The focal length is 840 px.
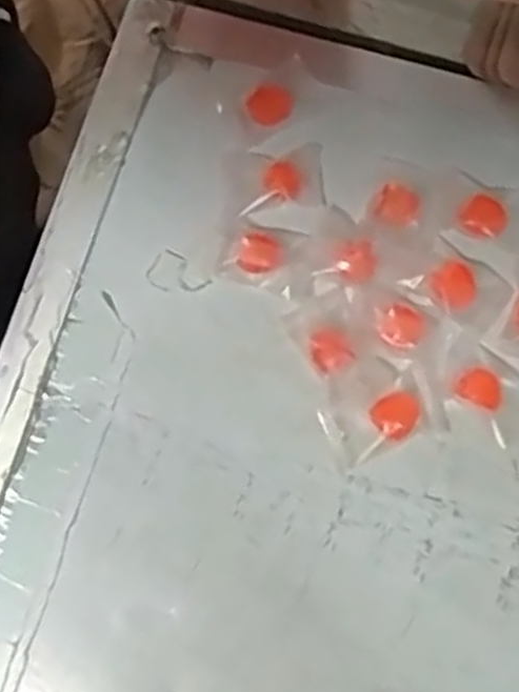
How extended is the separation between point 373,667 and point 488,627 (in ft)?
0.173

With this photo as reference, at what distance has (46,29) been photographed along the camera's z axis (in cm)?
51.8

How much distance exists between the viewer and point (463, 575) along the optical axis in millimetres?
385

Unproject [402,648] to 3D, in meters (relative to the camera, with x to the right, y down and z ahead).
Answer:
(0.061, 0.128, 0.380)

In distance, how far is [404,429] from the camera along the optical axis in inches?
15.04

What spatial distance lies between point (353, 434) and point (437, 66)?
0.193 metres

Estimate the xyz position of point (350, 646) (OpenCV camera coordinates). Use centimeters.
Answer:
(3.8, 12.8, 38.0)

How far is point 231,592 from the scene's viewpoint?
38.2 cm

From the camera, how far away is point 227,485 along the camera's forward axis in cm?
38.7

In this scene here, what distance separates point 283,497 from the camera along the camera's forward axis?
15.22 inches

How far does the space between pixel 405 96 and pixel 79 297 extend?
0.632ft

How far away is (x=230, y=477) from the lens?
38.7 centimetres

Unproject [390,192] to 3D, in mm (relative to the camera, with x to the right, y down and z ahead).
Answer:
(62, -74, 400)

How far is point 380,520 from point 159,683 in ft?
0.387

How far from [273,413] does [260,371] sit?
20 mm

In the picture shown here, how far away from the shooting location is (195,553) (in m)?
0.383

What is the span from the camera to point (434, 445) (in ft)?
1.282

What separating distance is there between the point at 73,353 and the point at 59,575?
0.098 meters
